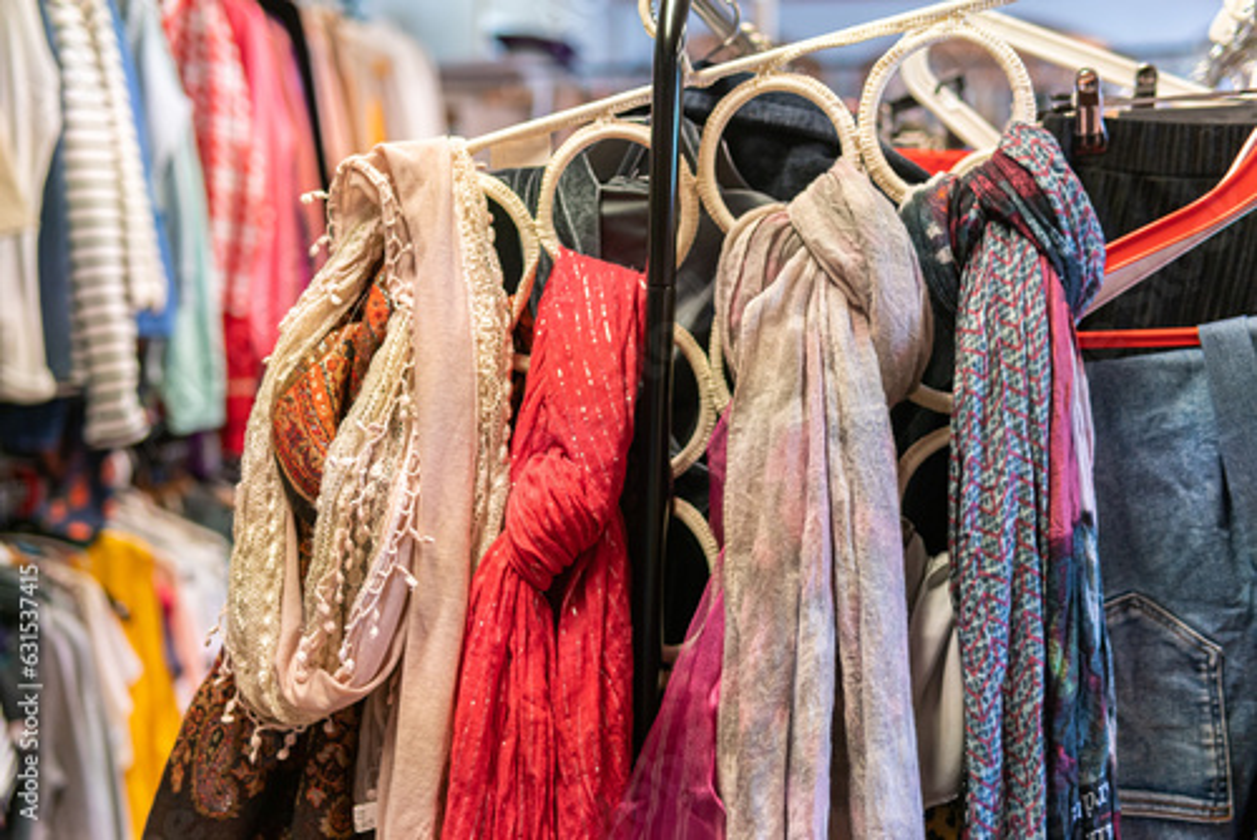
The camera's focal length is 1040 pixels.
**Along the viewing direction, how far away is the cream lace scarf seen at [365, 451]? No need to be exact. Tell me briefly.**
I'd say 24in.

